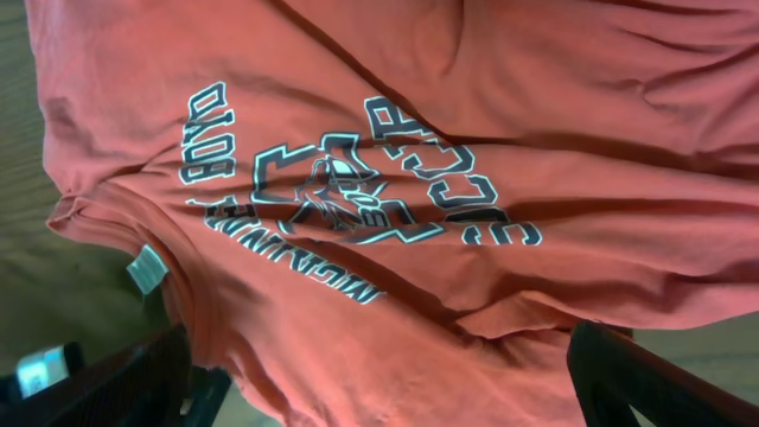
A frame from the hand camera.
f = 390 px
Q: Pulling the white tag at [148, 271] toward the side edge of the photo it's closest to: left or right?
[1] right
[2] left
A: [2] left
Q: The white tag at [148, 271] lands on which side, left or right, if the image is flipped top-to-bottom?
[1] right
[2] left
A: [2] left
